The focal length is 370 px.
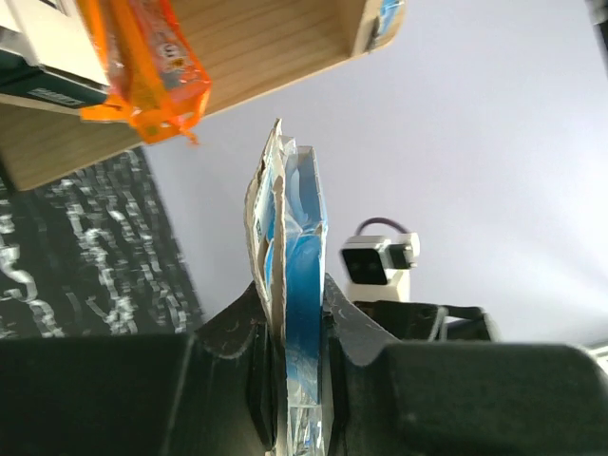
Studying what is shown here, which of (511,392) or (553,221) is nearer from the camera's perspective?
(511,392)

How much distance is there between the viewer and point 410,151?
79.9 centimetres

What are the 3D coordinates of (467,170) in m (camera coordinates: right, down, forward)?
(0.354, -0.133, 0.803)

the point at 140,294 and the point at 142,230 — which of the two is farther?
the point at 142,230

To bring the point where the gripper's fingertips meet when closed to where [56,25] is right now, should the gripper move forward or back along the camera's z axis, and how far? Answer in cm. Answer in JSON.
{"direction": "forward", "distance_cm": 3.4}

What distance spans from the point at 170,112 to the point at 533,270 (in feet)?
2.76

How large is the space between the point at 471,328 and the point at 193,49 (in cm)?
39.6

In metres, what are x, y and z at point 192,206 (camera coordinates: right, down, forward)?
(-0.250, -0.055, 0.818)

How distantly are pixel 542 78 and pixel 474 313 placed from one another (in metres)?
0.69

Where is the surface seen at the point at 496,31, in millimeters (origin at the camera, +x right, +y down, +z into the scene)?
(404, -422, 774)

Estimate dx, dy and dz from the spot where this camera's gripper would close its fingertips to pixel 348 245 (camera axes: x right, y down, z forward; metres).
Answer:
(0.041, -0.006, 0.191)

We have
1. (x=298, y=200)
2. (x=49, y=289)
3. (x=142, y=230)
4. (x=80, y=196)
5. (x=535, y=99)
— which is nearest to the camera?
(x=298, y=200)

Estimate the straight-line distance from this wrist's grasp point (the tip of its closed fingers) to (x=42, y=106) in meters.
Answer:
0.19

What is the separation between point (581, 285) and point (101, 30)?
39.18 inches

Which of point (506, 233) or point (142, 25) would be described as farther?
point (506, 233)

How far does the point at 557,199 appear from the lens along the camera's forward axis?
809 millimetres

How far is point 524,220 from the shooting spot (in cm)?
81.5

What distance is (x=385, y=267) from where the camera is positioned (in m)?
0.33

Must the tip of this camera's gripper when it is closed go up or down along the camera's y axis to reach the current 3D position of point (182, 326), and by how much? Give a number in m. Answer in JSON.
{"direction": "down", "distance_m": 0.159}

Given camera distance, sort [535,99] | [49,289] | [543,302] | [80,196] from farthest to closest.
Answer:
1. [543,302]
2. [535,99]
3. [80,196]
4. [49,289]

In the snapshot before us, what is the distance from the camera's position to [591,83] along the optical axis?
2.569 feet

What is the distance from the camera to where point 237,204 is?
81.5cm

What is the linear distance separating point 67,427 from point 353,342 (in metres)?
0.06

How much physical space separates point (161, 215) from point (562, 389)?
79.5 cm

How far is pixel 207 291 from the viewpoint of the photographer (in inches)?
32.84

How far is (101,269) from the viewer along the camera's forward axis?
1.732 feet

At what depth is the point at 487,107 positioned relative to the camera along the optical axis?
31.03 inches
